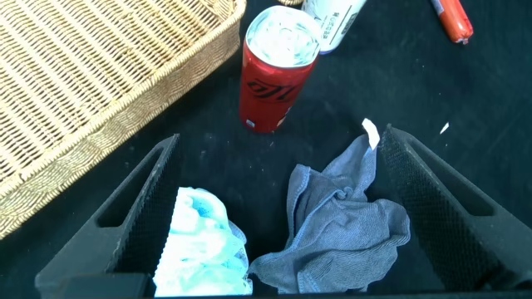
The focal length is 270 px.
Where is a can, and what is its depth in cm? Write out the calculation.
Position in the image: (275, 71)
Endpoints: (243, 59), (306, 80)
Size in pixels = sqrt((306 - 243)**2 + (80 - 59)**2) = 66 px
True size ~ 5.0 cm
Depth = focal length * true size / size in pixels = 270 * 5.0 / 66 = 20.5 cm
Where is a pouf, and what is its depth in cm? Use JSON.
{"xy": [199, 249], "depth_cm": 19.6}
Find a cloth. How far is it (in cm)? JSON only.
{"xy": [341, 224], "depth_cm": 26.0}
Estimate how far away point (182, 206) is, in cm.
20.7
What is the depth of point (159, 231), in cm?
9.1
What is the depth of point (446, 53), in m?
0.388
